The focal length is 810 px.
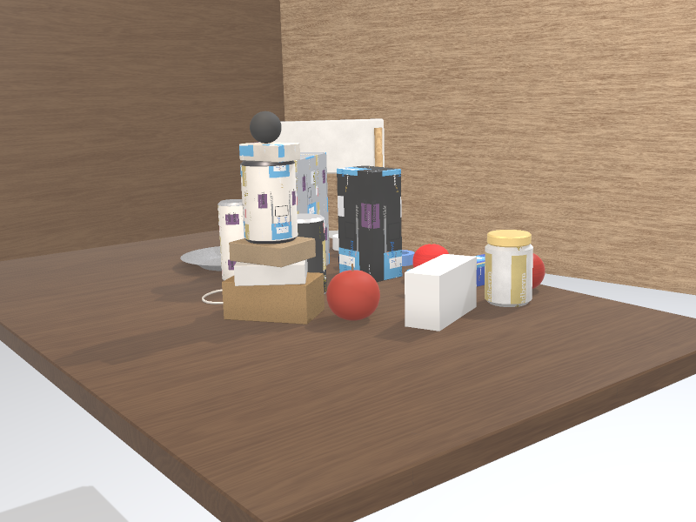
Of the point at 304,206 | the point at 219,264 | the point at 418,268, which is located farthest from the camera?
the point at 219,264

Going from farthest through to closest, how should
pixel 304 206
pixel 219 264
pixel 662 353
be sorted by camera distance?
pixel 219 264 > pixel 304 206 > pixel 662 353

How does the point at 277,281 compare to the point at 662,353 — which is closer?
the point at 662,353

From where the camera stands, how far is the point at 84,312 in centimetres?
118.9

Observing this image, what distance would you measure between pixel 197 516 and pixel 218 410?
1177mm

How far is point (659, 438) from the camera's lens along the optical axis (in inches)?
87.56

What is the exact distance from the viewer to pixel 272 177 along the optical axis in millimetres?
1073

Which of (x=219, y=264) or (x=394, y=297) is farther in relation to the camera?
(x=219, y=264)

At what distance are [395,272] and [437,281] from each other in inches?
12.07

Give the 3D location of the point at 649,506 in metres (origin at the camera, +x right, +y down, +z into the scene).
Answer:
(0.696, 0.567, 1.875)

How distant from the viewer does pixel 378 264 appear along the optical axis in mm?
1320

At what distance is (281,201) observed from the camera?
1084 millimetres

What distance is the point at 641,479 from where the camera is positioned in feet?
6.57

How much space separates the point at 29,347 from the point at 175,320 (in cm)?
19.4

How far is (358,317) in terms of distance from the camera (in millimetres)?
1094

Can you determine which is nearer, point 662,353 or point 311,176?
point 662,353

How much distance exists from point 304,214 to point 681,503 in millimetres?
1229

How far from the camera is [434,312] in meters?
1.05

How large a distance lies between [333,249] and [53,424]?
4.257ft

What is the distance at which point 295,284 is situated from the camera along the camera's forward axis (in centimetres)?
109.6

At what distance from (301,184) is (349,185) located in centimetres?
8.0

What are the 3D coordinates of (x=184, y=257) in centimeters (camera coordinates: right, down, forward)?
(-29.9, -0.7, 148.0)

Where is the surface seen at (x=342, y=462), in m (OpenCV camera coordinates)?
(-0.005, 0.173, 0.697)
